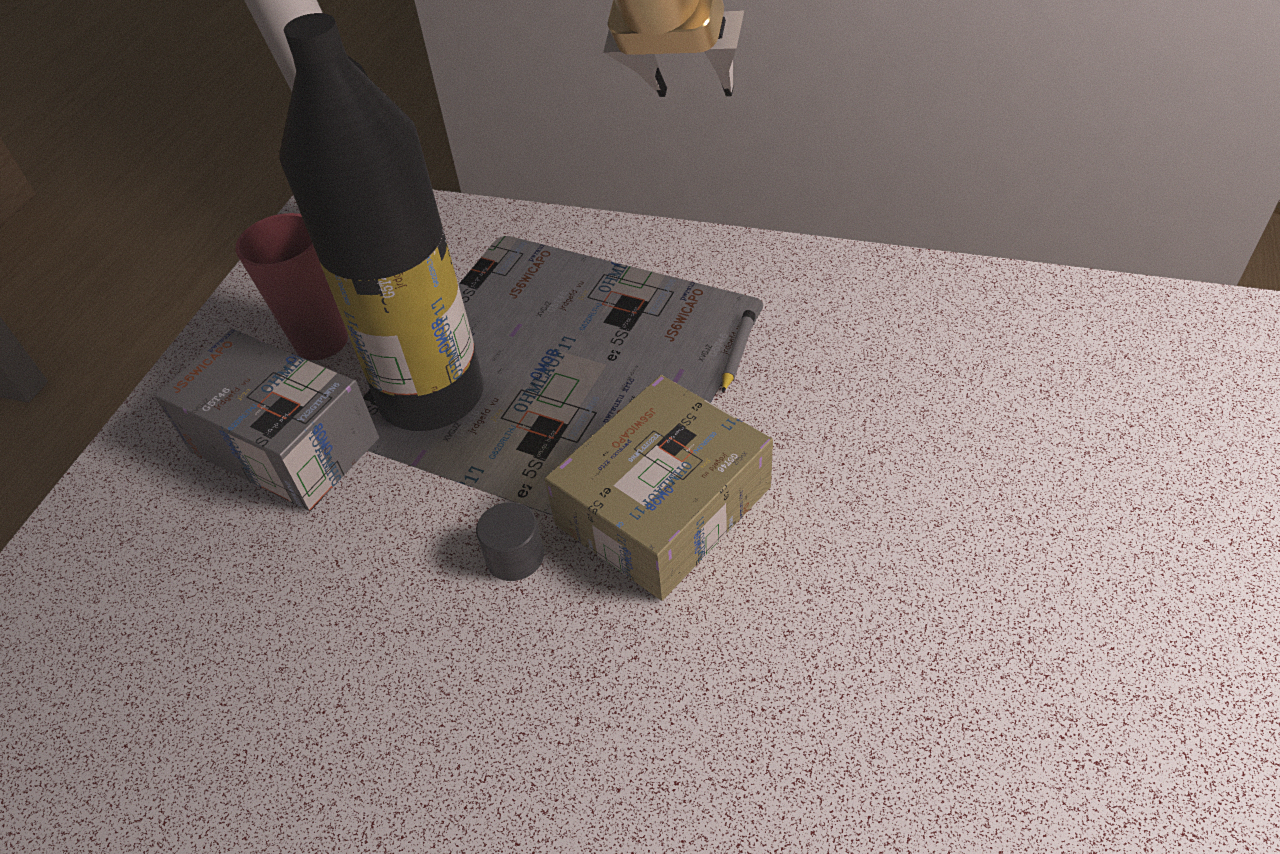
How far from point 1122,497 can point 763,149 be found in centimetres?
67.4

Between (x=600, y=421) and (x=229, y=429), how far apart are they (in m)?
0.270

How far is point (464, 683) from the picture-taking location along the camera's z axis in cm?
64.6

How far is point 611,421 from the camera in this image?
2.327 feet

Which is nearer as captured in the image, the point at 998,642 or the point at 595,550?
the point at 998,642

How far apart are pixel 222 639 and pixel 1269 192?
3.672 feet

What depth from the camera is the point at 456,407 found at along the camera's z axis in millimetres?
786

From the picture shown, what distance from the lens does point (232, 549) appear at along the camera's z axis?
729mm

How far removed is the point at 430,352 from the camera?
2.412 feet

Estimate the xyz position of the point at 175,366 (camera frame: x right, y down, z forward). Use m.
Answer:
(-0.398, -0.052, 0.861)

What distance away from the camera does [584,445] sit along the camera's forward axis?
0.696m

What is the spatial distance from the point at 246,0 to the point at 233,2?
2704 mm

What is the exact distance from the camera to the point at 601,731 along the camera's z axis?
619 mm

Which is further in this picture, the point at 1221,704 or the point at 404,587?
the point at 404,587

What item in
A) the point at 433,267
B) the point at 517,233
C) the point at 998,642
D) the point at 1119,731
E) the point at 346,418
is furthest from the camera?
the point at 517,233

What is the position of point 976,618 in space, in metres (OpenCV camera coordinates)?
(0.218, 0.124, 0.652)

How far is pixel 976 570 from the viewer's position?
0.675m

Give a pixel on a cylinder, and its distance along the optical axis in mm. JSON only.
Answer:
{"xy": [510, 541], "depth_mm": 671}

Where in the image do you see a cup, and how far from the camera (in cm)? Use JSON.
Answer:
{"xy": [293, 284], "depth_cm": 78.3}
